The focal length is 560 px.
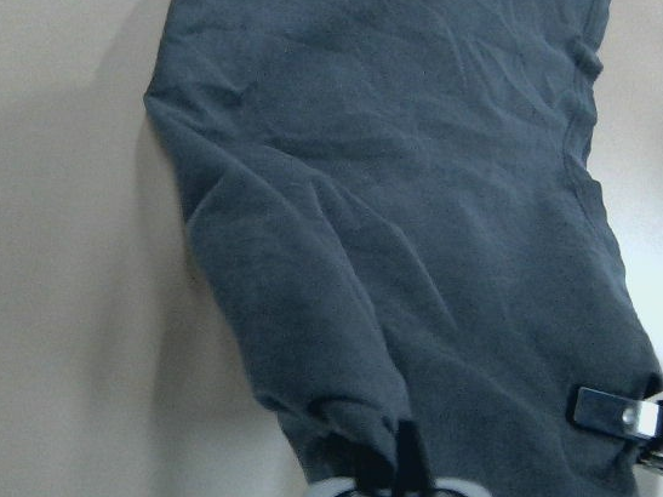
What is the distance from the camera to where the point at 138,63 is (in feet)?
0.710

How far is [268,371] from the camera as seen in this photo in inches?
6.51

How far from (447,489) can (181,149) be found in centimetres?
15.4

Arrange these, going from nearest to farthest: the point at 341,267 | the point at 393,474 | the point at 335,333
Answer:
the point at 393,474, the point at 335,333, the point at 341,267

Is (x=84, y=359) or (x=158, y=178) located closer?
(x=84, y=359)

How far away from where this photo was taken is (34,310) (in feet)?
0.610

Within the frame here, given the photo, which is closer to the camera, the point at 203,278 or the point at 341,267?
the point at 341,267

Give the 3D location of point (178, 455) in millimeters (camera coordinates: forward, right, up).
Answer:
(208, -56, -76)

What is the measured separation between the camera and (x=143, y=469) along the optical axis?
0.200 m

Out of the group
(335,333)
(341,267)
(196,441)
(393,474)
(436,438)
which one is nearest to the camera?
(393,474)

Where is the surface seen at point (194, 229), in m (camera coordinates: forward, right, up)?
(0.201, -0.048, 0.007)

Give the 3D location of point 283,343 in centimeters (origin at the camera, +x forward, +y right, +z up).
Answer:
(16.7, -1.4, -2.8)

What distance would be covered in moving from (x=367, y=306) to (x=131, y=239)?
90mm

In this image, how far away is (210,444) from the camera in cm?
21.6

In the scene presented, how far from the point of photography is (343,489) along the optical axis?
0.118 meters

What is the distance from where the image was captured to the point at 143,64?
0.715 feet

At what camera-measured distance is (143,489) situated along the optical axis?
200 mm

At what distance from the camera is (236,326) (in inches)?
7.00

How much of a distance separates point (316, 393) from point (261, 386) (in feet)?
0.065

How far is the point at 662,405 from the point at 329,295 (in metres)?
0.209

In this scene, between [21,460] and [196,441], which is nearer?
[21,460]

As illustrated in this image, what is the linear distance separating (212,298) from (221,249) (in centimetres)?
3.8

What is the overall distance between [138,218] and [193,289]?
0.033 m
